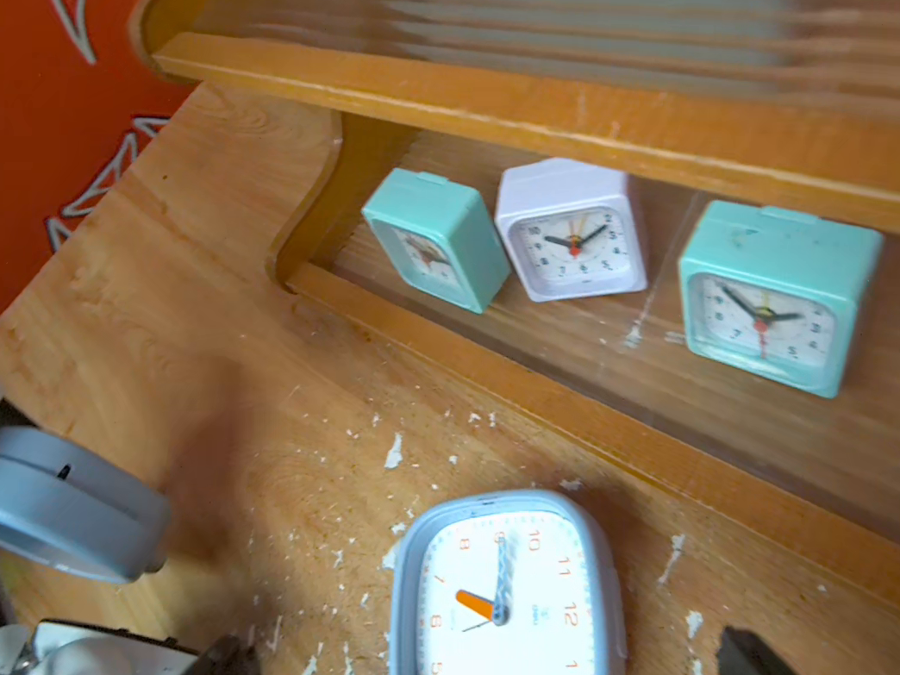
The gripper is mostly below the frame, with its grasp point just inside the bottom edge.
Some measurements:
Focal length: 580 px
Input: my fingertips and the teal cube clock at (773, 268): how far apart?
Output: 164 millimetres.
